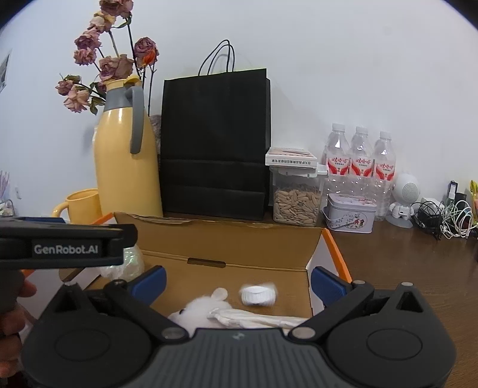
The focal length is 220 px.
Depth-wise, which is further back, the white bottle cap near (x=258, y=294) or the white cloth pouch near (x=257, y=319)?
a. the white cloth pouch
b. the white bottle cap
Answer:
b.
